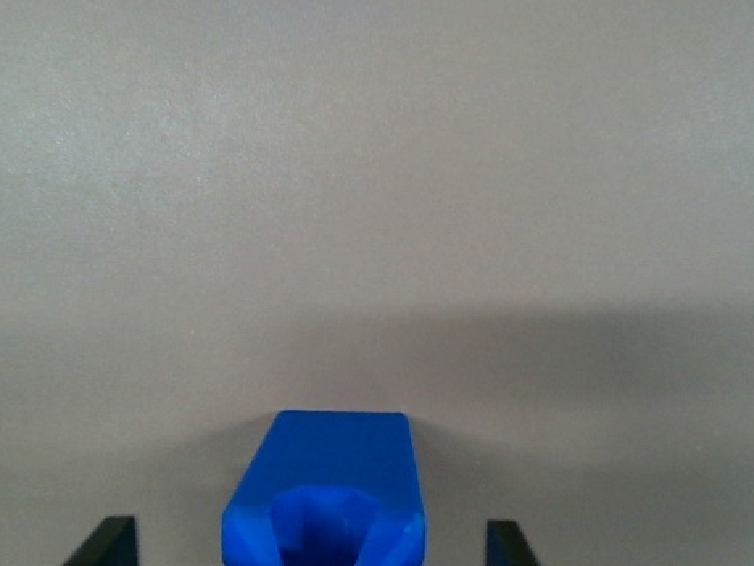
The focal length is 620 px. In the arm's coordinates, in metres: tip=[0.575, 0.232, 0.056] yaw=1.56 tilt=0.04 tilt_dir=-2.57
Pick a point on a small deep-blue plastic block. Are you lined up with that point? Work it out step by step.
Small deep-blue plastic block: at (324, 520)
Spot straight below the gripper: (322, 520)
Gap right in the picture: about 0.002 m
Gap up in the picture: about 0.004 m
Picture right, in the arm's axes = (cos(yaw), sin(yaw)) = (cos(1.56), sin(1.56)) = (0.011, 1.000)
Picture up, in the arm's axes = (-sin(yaw), cos(yaw)) = (-1.000, 0.011)
Move = gap right * picture right + gap up * picture up = 0.002 * (0.011, 1.000) + 0.004 * (-1.000, 0.011) = (-0.004, 0.002) m
Target = tip + move = (0.575, 0.232) + (-0.004, 0.002) = (0.571, 0.234) m
Length of the move = sqrt((-0.004)^2 + 0.002^2) = 0.004 m
Lined up (within 0.02 m)? 0.004 < 0.02, so yes
